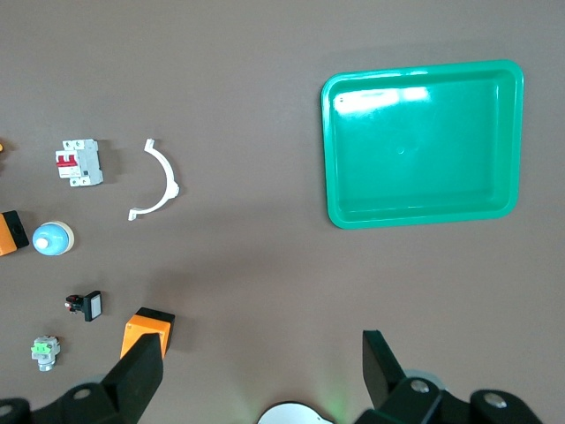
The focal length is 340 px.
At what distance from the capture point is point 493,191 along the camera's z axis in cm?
61.2

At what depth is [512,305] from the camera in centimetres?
65.8

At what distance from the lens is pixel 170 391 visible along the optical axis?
708mm

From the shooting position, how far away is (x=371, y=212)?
619 mm

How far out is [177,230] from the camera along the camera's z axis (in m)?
0.640

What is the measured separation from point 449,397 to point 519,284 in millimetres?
680

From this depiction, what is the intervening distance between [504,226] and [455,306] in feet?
0.576

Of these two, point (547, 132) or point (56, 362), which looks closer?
point (547, 132)

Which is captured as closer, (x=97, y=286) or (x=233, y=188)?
(x=233, y=188)

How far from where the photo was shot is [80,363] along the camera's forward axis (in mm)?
698

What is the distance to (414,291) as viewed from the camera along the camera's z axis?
655 millimetres

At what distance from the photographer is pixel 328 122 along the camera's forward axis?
58.2 cm

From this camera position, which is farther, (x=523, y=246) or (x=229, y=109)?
(x=523, y=246)

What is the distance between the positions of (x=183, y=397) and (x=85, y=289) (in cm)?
29.9

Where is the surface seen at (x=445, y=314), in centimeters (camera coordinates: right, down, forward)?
(31.4, 19.8, 66.4)

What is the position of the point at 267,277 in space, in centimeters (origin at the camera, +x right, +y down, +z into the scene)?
(-3.2, 12.3, 65.5)

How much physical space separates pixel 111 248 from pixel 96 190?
11.3 centimetres

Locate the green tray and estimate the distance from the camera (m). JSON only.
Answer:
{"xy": [425, 208], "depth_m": 0.618}
